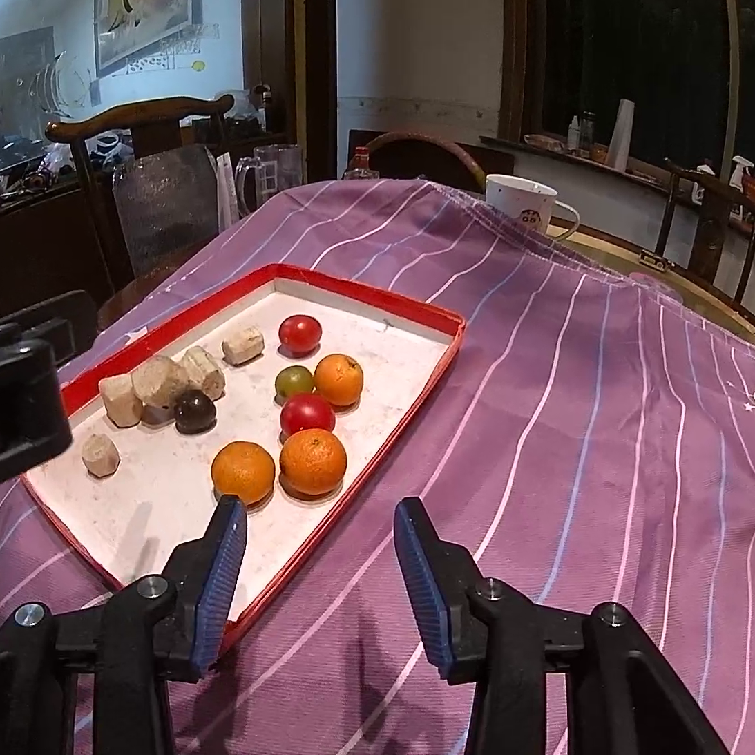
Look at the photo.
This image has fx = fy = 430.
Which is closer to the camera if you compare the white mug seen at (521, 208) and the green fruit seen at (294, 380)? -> green fruit
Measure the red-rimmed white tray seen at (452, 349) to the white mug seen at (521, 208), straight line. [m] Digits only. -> 0.326
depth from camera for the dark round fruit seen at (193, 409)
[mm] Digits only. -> 261
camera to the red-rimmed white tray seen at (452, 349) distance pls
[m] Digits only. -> 0.289
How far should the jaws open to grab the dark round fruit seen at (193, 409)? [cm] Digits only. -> 2.8
